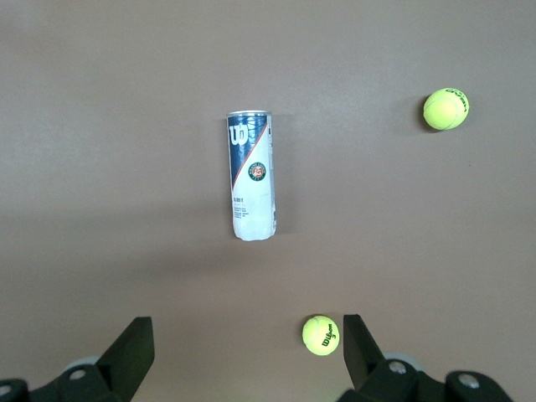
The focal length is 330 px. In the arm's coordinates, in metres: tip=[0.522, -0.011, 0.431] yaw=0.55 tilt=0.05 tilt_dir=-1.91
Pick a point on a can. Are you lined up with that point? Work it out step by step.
Can: at (248, 126)
Going straight down, the gripper lands at: (269, 205)
Offset right in the image ≈ -0.031 m
Offset up in the image ≈ 0.127 m
Image right, in the arm's axes = (cos(yaw), sin(yaw)) = (cos(0.55), sin(0.55)) = (0.853, 0.523)
Image up, in the arm's axes = (-sin(yaw), cos(yaw)) = (-0.523, 0.853)
Move = offset right * image right + offset up * image up = -0.031 * (0.853, 0.523) + 0.127 * (-0.523, 0.853) = (-0.093, 0.092) m
Target = tip + move = (0.522, -0.011) + (-0.093, 0.092) = (0.429, 0.081) m
Length of the move = sqrt((-0.093)^2 + 0.092^2) = 0.131 m
Lined up (within 0.02 m)? 0.131 >= 0.02, so no
